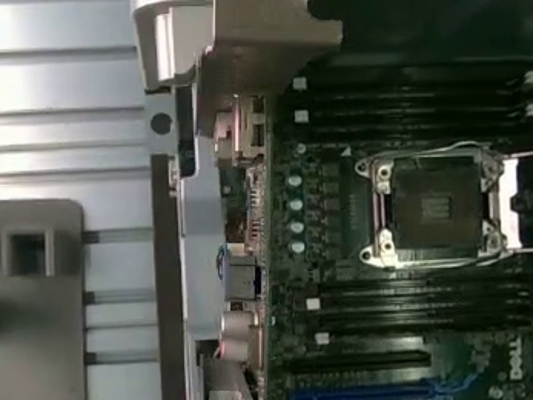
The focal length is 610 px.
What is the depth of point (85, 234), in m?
0.40
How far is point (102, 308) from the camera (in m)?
0.40
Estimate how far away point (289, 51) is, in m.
0.12
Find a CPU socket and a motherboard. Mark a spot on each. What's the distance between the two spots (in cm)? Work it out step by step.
CPU socket: at (432, 199), depth ≈ 38.5 cm
Motherboard: at (443, 230), depth ≈ 38.6 cm
Offset in the image plane ≈ 2.1 cm
Depth offset = 38.6 - 38.5 = 0.1 cm
Distance = √(offset in the image plane² + depth offset²) = √(2.1² + 0.1²) = 2.1 cm
